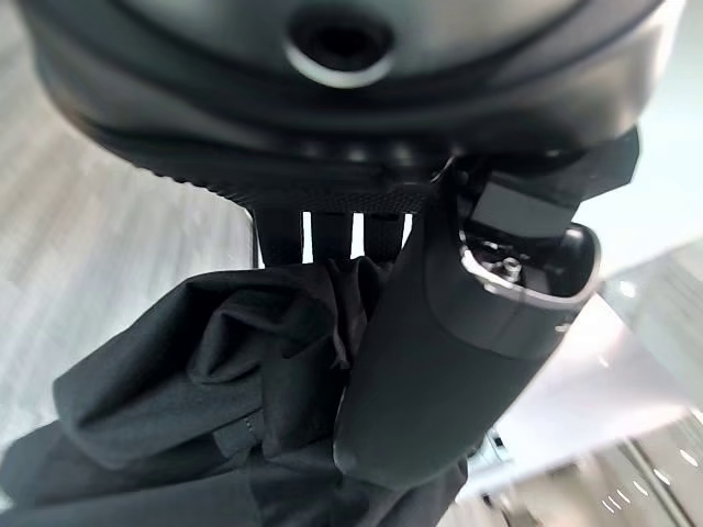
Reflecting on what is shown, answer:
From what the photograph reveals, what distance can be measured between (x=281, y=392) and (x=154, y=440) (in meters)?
0.039

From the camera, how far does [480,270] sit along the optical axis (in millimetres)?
54

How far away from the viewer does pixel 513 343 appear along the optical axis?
0.190 feet

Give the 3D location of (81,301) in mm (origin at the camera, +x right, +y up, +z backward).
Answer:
(-569, -50, -664)

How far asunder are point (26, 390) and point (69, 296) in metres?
0.190

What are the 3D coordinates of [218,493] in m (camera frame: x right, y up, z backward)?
(-0.039, -0.057, -0.088)

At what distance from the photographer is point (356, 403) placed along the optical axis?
0.078m

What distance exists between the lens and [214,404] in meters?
0.089

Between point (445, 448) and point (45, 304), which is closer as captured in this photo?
point (445, 448)

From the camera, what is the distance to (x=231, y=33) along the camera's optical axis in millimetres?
39

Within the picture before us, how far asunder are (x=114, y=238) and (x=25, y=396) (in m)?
0.395

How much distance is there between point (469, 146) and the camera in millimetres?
52

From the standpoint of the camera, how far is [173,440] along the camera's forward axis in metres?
0.089

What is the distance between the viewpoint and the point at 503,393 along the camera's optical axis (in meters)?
0.065

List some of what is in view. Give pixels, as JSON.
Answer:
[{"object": "black cloth", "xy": [210, 395]}]

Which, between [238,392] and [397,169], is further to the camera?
[238,392]

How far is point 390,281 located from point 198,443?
72 mm

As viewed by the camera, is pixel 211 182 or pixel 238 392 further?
pixel 238 392
